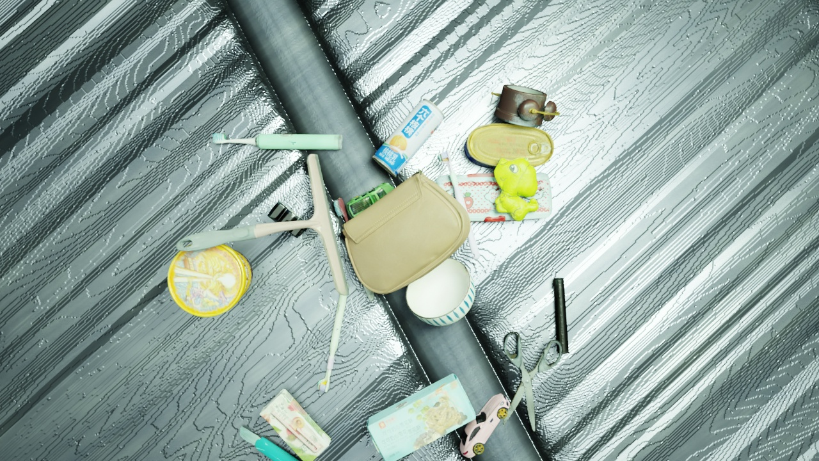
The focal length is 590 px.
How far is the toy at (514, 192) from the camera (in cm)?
97.5
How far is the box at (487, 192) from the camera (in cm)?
101.0
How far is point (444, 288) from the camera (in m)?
0.952
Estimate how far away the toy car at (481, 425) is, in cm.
100.0
